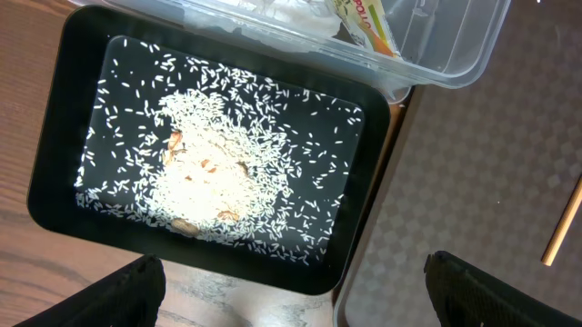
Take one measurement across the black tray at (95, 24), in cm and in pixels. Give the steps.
Real span ≈ 19.6 cm
Edges: (181, 263), (235, 48)
Apparent span = √((235 - 181)² + (263 - 48)²) = 222 px
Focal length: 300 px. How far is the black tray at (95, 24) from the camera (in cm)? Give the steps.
Depth = focal length × real span / apparent span = 300 × 19.6 / 222 = 26.5 cm
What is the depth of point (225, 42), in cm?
24.8
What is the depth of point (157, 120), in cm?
27.7
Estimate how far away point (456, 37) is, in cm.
21.4
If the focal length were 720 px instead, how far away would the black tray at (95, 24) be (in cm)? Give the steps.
Depth = focal length × real span / apparent span = 720 × 19.6 / 222 = 63.6 cm
